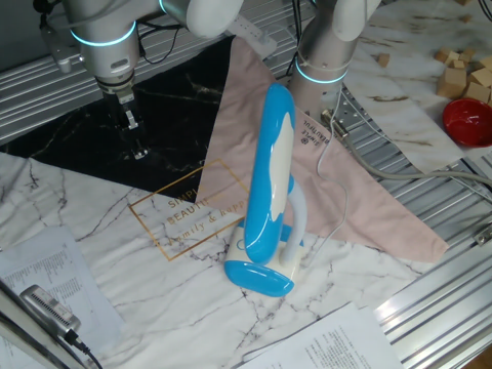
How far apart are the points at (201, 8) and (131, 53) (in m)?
0.168
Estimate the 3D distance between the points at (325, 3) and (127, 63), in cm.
43.2
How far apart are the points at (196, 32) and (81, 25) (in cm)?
16.5
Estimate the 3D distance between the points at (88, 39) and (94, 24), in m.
0.034
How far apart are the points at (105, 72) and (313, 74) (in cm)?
53.3
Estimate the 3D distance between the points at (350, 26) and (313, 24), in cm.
8.7
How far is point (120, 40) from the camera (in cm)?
71.6
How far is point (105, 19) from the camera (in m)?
0.668
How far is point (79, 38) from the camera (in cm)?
70.6
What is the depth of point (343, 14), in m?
0.918
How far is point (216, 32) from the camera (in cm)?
68.4
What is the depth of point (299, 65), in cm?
111.1
